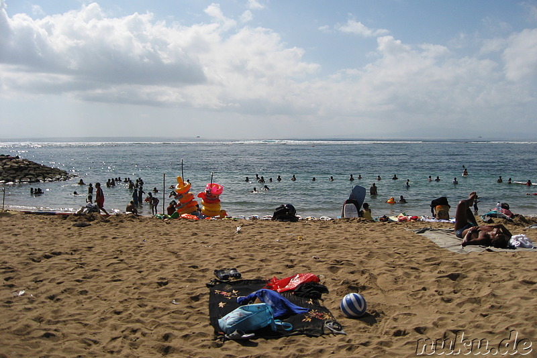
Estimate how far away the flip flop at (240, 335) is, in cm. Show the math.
Edges: (225, 335), (255, 335)
Physical span ≈ 39.9 cm
Apparent span = 255 - 225 = 30 px
Focal length ≈ 360 px
Distance from the camera = focal length · physical span / apparent span = 360 · 39.9 / 30 = 478.8 cm
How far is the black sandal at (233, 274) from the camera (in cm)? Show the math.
Edges: (227, 273), (240, 273)
Physical span ≈ 25.9 cm
Apparent span = 240 - 227 = 13 px
Distance from the camera = focal length · physical span / apparent span = 360 · 25.9 / 13 = 717.2 cm
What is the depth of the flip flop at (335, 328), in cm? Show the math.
Edges: (326, 320), (345, 335)
Physical span ≈ 33.2 cm
Apparent span = √((345 - 326)² + (335 - 320)²) = 24 px
Distance from the camera = focal length · physical span / apparent span = 360 · 33.2 / 24 = 498.0 cm
